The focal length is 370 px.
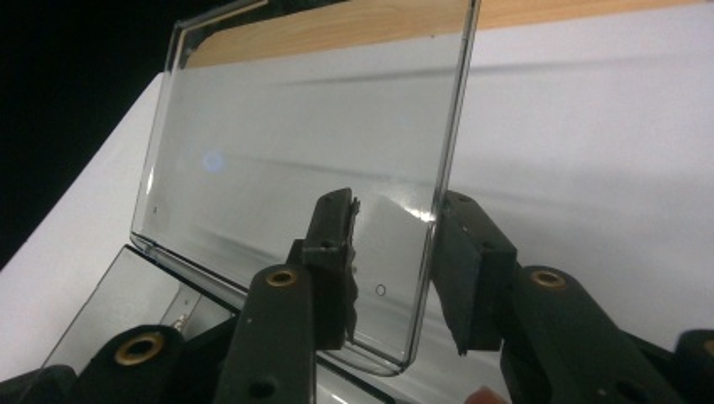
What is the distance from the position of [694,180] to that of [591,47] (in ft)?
0.27

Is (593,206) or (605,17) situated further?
(605,17)

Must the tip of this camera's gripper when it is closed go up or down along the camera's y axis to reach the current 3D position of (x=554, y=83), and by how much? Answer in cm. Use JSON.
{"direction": "up", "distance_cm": 6.3}

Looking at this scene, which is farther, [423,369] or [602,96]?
[602,96]

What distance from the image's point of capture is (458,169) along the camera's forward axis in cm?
17.5

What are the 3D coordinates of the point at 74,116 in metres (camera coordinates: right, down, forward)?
(-0.380, -0.114, 0.490)

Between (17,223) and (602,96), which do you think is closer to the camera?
(602,96)

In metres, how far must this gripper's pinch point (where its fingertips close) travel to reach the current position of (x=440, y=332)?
0.06

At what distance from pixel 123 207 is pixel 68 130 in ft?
0.83

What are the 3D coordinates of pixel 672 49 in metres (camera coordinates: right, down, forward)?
(0.134, -0.065, 0.154)

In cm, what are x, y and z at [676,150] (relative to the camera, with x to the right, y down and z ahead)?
(11.8, -1.9, 13.4)

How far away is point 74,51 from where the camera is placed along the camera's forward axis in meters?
0.50

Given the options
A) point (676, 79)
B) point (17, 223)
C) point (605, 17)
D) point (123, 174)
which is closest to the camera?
point (676, 79)

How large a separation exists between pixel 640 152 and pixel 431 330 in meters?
0.11

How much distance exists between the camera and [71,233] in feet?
1.16

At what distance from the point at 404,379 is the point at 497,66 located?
0.536ft

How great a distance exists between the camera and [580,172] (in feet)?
0.48

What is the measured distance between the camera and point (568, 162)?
0.15 meters

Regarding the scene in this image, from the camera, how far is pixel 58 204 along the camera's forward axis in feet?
1.34

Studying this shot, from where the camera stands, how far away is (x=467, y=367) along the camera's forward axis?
13.0 cm

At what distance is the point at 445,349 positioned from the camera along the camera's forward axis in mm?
137

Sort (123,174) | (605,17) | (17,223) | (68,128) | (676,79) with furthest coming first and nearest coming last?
(68,128), (17,223), (123,174), (605,17), (676,79)

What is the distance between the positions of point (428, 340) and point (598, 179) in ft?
0.30

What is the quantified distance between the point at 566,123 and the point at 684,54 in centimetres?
5.2

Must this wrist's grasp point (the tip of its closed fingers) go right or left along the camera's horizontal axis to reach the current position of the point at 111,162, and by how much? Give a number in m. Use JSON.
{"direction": "left", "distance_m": 0.275}

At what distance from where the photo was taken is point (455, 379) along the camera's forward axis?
13.0 centimetres

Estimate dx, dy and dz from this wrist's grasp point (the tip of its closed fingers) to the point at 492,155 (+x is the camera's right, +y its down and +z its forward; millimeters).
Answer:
(54, -28, 57)
